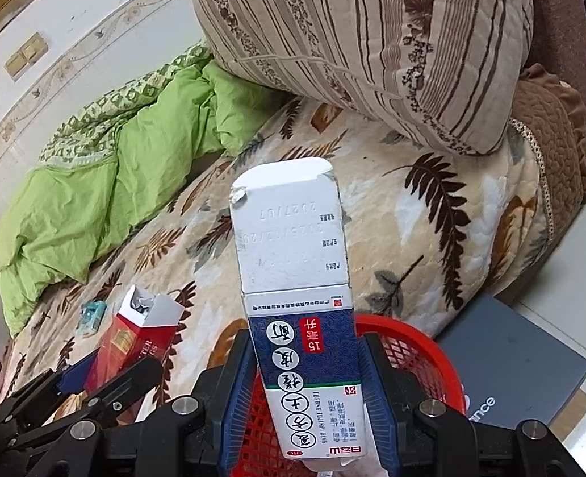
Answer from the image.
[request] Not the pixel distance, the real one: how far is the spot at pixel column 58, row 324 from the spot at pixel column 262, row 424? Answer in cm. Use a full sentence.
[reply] The direct distance between the spot at pixel column 58, row 324 and the spot at pixel column 262, row 424 works out to 74.1 centimetres.
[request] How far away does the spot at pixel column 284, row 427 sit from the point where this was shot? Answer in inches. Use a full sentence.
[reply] From the lens, the spot at pixel column 284, row 427 is about 4.6 inches away.
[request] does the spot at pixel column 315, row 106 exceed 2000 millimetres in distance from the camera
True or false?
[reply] False.
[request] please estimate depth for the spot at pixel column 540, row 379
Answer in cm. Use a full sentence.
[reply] Along the camera's viewing axis, the spot at pixel column 540, row 379 is 30.7 centimetres out.
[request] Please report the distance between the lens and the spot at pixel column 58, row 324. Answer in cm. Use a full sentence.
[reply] The camera is separated from the spot at pixel column 58, row 324 by 74.9 centimetres.
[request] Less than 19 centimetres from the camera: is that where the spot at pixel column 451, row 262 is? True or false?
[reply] False.
